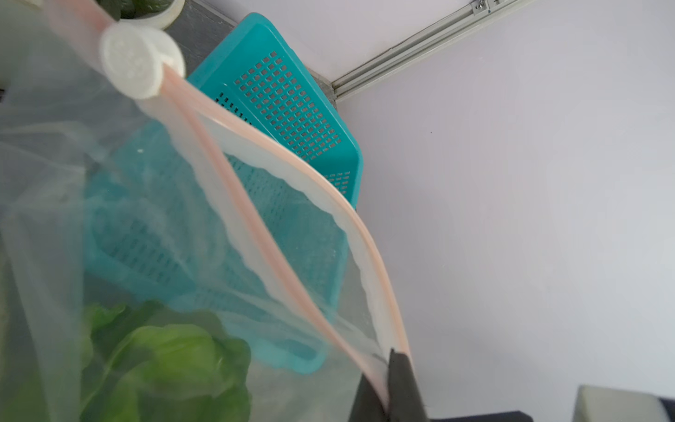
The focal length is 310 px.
- the point at [632, 21] camera depth: 46.9 centimeters
- 3D dist the point at [312, 415] to the point at [359, 25]: 63.6 centimeters
- the point at [312, 415] compared to the point at [670, 16], nearer: The point at [312, 415]
- distant one of the point at [412, 168], the point at [318, 97]: The point at [412, 168]
- the point at [624, 108] depth from viewpoint: 47.5 centimeters
